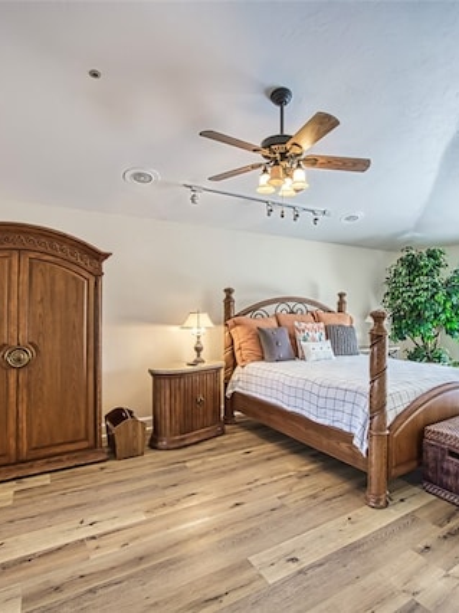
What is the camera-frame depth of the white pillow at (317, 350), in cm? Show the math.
Edge pixels: (301, 351), (332, 350)
Physical size across the line of sight: about 38.0 cm
Size in the image = sqrt((332 - 301)^2 + (351 - 350)^2) = 31 px
Focal length: about 350 px
Distance from the camera = focal length * physical size / size in the image = 350 * 38.0 / 31 = 429.0 cm
